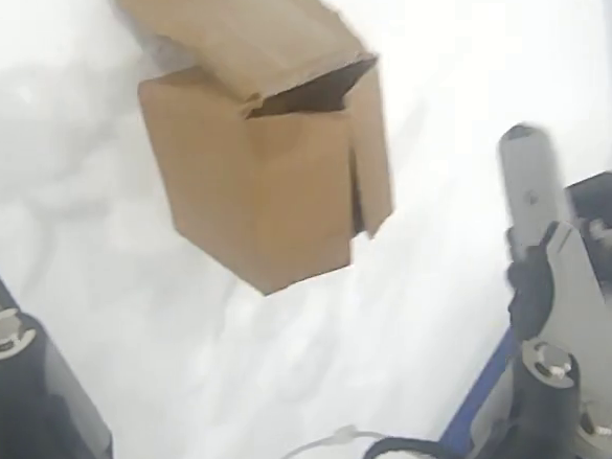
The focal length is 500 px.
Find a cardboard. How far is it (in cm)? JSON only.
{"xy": [269, 144], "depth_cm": 17.7}
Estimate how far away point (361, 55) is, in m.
0.20
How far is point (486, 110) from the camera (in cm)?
43.2
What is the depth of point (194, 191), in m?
0.22
